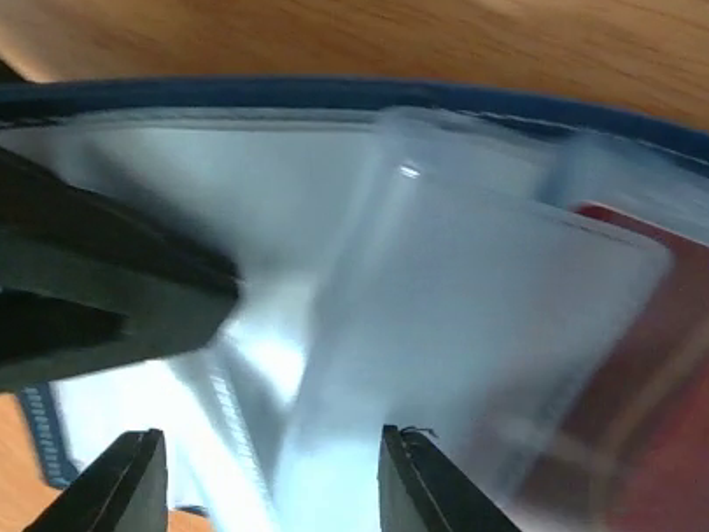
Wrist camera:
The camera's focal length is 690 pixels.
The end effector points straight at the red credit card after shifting 0.049 m right and 0.011 m up.
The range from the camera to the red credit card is 0.081 m.
